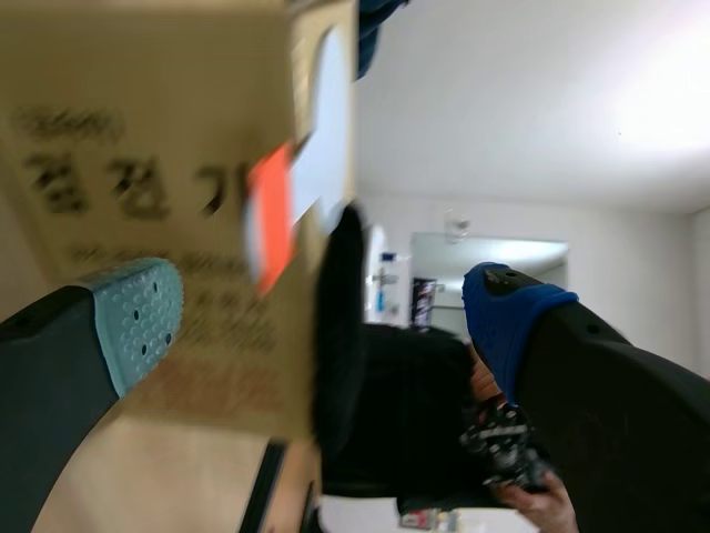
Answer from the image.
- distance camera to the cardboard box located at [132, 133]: 123mm
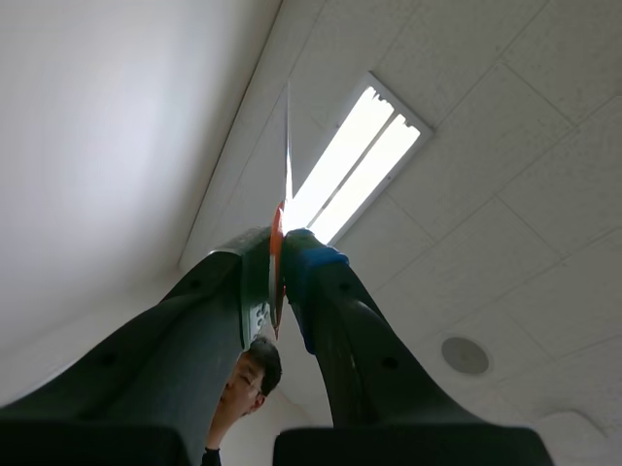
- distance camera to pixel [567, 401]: 1390mm
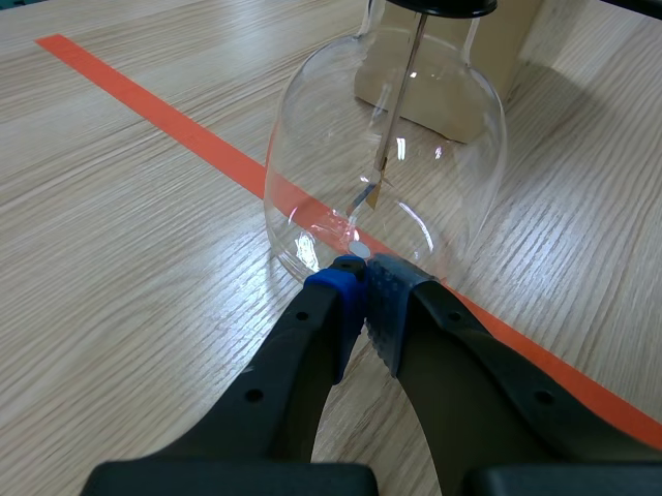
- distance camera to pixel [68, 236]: 191mm
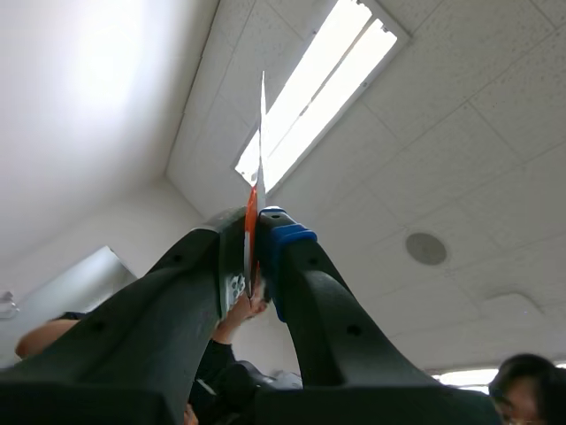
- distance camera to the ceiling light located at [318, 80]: 1415mm
